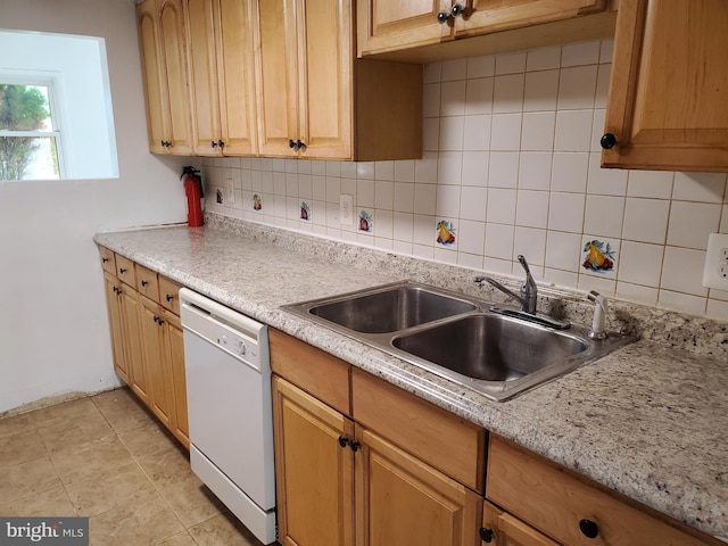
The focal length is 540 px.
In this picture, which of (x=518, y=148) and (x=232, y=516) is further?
(x=232, y=516)

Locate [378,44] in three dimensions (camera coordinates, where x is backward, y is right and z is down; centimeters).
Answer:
(-156, 4, -66)

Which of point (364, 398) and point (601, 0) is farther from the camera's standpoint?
point (364, 398)

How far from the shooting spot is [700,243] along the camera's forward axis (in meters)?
1.26

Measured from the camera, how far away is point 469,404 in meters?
1.04

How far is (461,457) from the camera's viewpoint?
3.58 ft

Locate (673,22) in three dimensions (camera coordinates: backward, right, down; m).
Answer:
(-0.91, 0.52, -0.42)

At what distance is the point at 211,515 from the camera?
82.0 inches

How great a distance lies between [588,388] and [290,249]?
66.6 inches

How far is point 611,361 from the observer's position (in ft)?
4.04

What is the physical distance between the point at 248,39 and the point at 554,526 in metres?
1.91

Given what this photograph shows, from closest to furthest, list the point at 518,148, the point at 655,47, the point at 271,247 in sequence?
the point at 655,47 < the point at 518,148 < the point at 271,247

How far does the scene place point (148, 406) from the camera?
2725mm

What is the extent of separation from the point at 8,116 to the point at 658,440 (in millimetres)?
4445

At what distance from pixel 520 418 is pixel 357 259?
1297 mm

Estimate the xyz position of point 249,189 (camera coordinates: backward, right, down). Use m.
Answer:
(-2.86, -0.60, -0.44)

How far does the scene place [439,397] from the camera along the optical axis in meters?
1.08

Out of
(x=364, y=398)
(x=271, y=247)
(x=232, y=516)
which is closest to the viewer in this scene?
(x=364, y=398)

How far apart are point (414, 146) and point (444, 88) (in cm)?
21

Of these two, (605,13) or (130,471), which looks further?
(130,471)

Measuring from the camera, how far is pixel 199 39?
93.7 inches

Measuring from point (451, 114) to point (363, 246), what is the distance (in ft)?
2.14

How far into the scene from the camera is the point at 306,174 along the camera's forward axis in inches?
96.0
